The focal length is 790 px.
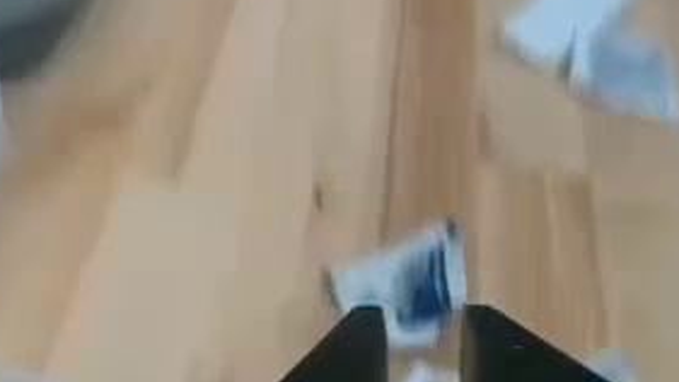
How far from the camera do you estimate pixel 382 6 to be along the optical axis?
36.4 centimetres

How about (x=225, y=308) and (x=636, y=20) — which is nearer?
(x=225, y=308)

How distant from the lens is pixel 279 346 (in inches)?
9.53

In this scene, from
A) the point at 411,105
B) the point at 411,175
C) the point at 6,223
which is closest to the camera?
the point at 6,223

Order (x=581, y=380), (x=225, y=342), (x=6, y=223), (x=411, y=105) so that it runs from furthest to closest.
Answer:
(x=411, y=105), (x=6, y=223), (x=225, y=342), (x=581, y=380)

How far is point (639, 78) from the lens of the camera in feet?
1.12

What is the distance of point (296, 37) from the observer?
344 millimetres

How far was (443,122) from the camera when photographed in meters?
0.32

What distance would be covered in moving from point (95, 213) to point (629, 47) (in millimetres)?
244

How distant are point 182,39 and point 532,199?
0.531 feet

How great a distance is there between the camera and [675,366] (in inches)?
9.68

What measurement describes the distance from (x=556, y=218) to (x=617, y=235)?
2.2 cm

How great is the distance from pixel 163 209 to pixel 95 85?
7.2cm

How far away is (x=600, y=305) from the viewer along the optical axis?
0.26m

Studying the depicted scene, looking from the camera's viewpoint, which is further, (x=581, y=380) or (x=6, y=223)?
(x=6, y=223)

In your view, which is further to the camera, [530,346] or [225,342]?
[225,342]

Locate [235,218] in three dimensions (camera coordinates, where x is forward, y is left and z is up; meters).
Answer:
(0.275, 0.036, -0.010)

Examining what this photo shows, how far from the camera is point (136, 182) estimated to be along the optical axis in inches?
11.13

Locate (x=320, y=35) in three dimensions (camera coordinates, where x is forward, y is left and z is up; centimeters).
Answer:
(34.7, 0.8, 6.8)

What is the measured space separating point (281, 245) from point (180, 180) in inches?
1.85

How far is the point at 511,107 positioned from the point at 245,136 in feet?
0.36

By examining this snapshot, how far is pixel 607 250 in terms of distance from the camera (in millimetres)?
276

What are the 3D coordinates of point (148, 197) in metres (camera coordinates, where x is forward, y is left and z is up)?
(0.279, 0.067, -0.002)
